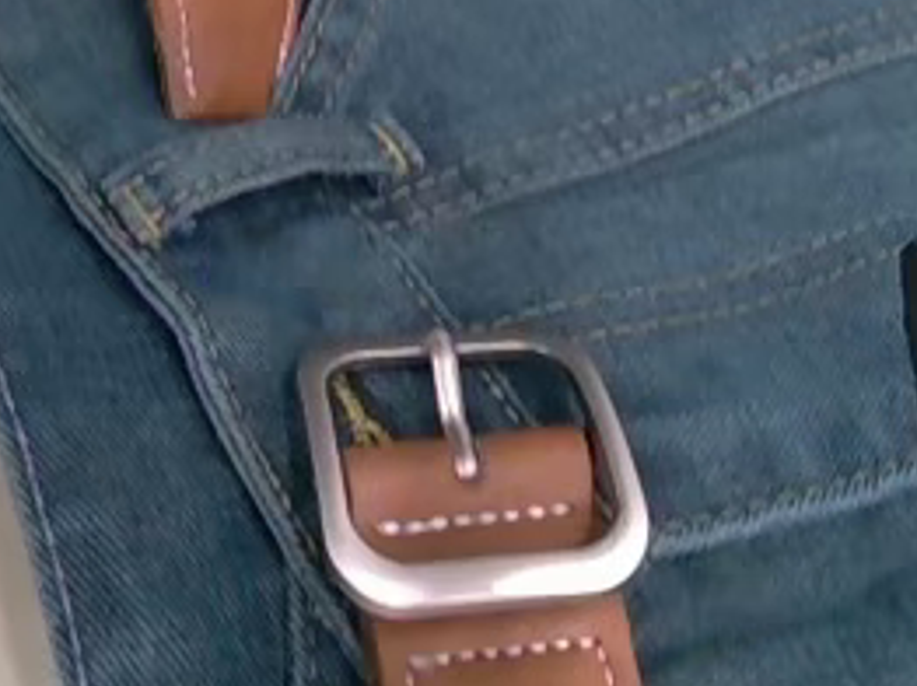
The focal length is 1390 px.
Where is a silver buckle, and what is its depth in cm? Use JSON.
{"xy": [397, 589], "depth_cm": 15.7}
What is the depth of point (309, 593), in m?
0.170
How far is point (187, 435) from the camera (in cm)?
18.3
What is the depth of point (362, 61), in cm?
22.2
